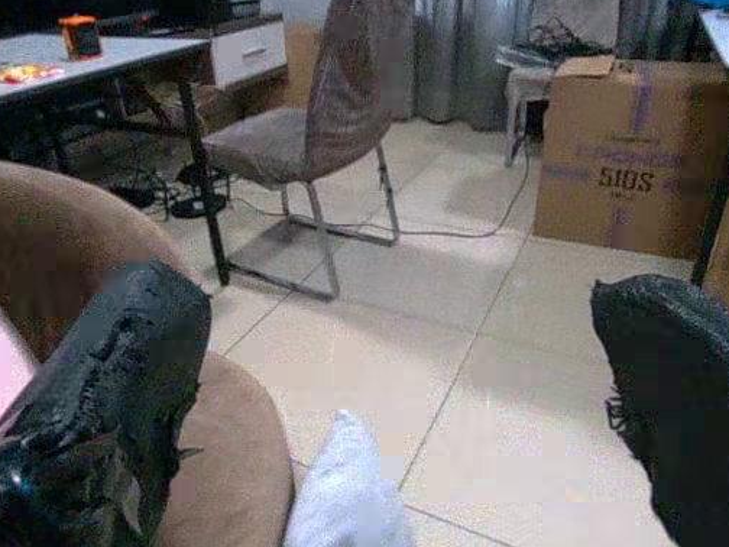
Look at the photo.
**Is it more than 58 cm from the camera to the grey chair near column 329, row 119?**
yes

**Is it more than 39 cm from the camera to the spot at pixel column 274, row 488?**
yes

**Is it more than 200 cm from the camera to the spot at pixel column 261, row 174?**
no

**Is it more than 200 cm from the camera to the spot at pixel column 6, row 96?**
no

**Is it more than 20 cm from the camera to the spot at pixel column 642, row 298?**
no

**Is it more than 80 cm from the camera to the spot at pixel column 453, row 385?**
yes

